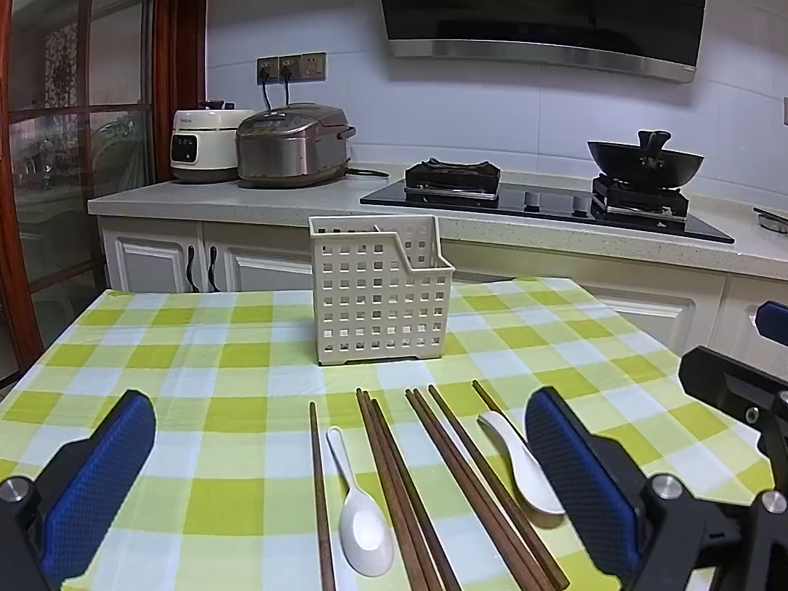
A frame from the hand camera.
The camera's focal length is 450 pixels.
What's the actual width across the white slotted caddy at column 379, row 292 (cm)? 14.6 centimetres.
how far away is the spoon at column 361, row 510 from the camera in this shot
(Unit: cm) 26.5 centimetres.
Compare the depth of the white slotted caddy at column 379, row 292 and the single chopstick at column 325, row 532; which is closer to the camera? The single chopstick.
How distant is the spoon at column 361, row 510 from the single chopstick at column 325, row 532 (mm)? 31 millimetres.
